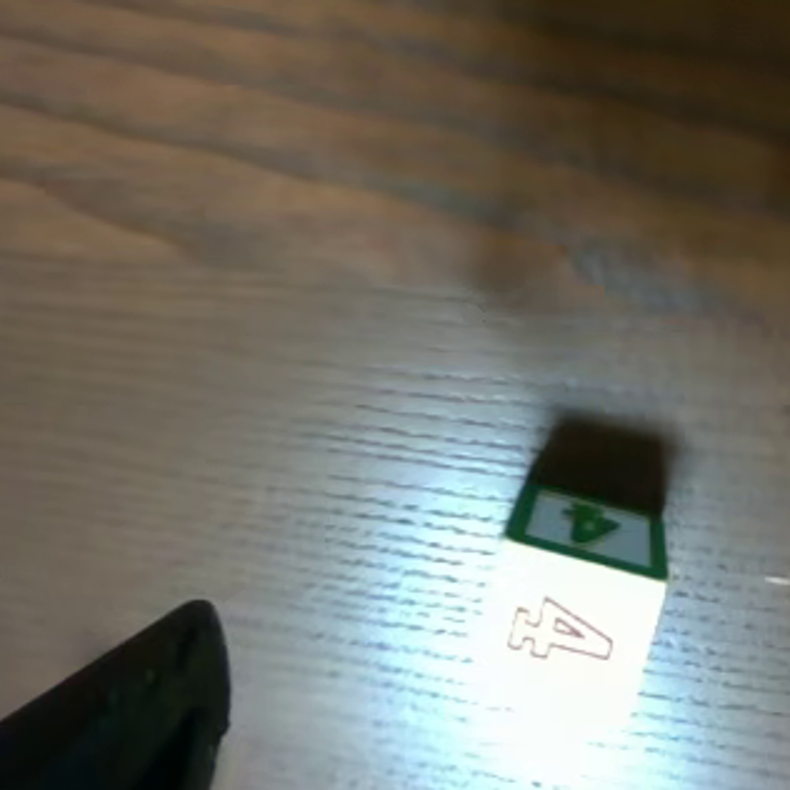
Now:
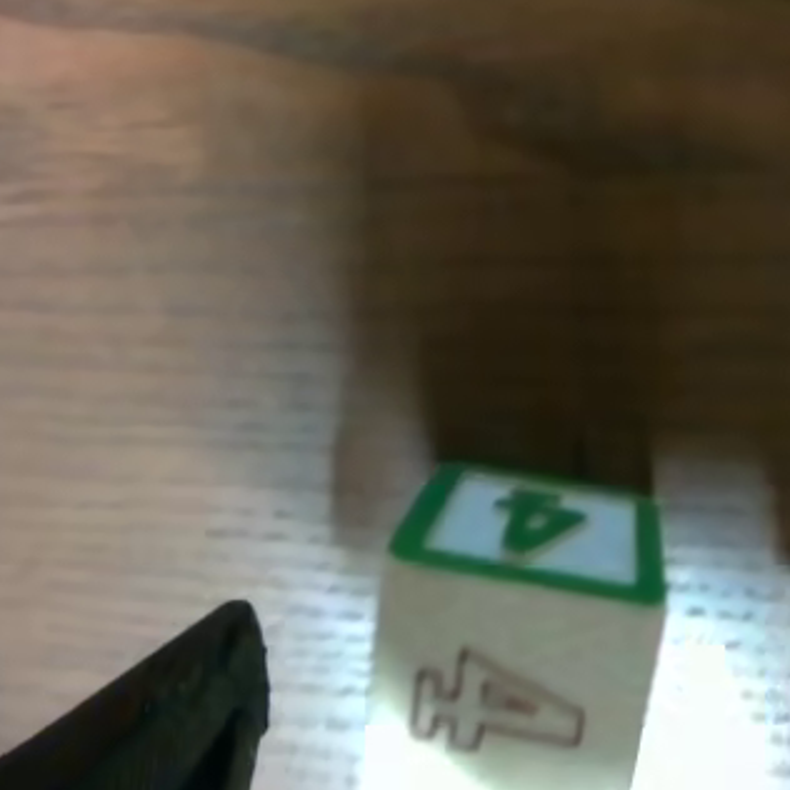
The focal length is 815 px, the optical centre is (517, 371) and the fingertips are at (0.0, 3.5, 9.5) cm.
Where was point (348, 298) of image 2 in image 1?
[472, 369]
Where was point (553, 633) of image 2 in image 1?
[600, 592]
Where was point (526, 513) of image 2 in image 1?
[583, 519]
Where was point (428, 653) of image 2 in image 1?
[524, 598]
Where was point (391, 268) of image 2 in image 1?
[502, 354]
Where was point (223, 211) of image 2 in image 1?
[396, 306]
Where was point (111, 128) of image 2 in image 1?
[330, 246]
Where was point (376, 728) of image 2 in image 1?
[486, 641]
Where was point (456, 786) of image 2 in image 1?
[533, 678]
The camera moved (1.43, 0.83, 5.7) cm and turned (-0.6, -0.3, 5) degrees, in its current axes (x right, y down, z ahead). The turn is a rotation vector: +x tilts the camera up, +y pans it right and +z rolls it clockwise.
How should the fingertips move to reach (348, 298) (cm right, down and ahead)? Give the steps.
Same point in image 1: (472, 369)
Lens distortion: small
Corrected for the turn = (472, 369) rotated by (0.6, 0.3, -5) degrees = (476, 364)
Parallax in x = 476 - 348 = 128 px
Pixels from centre = 476 - 517 = -41 px
Depth = (focal length * move right - pixels from centre * move ahead) / parallax = (815 * 1.43 - (-41) * 5.7) / 128 = (1165.45 - (-233.7)) / 128 = 1399.15 / 128 = 10.9 cm
Right of the camera = (x - centre x) * depth / focal length = (348 - 517) * 10.9 / 815 = -2.3 cm
Down from the camera = (y - centre y) * depth / focal length = (298 - 371) * 10.9 / 815 = -1.0 cm
Offset = (right, down, depth) - fingertips = (-2.3, -1.0, 10.9) - (0.0, 3.5, 9.5) = (-2.3, -4.5, 1.4) cm
Between the fingers? no
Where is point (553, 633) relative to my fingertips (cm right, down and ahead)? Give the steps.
Same point in image 1: (600, 592)
Lens distortion: small
Corrected for the turn = (600, 592) rotated by (0.6, 0.3, -5) degrees = (623, 575)
Parallax in x = 623 - 553 = 70 px
Pixels from centre = 623 - 517 = 106 px
Depth = (focal length * move right - pixels from centre * move ahead) / parallax = (815 * 1.43 - 106 * 5.7) / 70 = (1165.45 - 604.2) / 70 = 561.25 / 70 = 8.0 cm
Right of the camera = (x - centre x) * depth / focal length = (553 - 517) * 8.0 / 815 = 0.4 cm
Down from the camera = (y - centre y) * depth / focal length = (633 - 371) * 8.0 / 815 = 2.6 cm
Offset = (right, down, depth) - fingertips = (0.4, 2.6, 8.0) - (0.0, 3.5, 9.5) = (0.4, -0.9, -1.5) cm
Between the fingers? maybe
